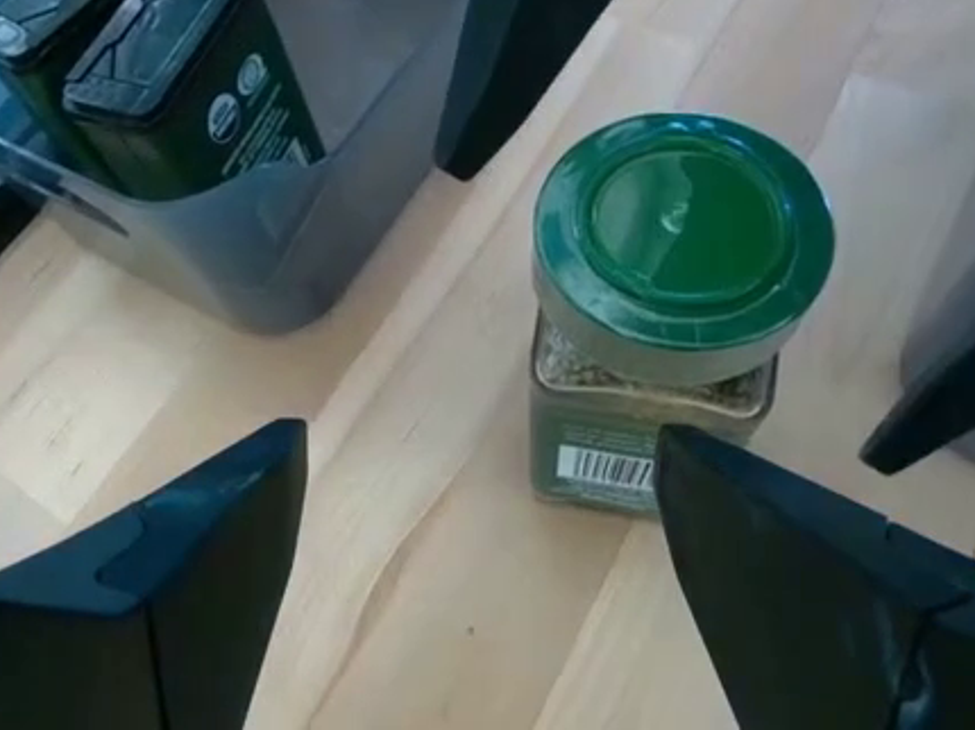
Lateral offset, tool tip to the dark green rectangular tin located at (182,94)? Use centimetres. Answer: 6.7cm to the left
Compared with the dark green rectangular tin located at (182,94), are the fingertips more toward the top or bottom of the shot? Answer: bottom
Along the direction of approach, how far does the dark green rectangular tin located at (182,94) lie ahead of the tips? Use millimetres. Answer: about 96mm
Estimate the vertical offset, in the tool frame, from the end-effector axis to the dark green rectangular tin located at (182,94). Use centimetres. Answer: 4.8cm up
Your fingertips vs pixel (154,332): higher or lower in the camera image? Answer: lower
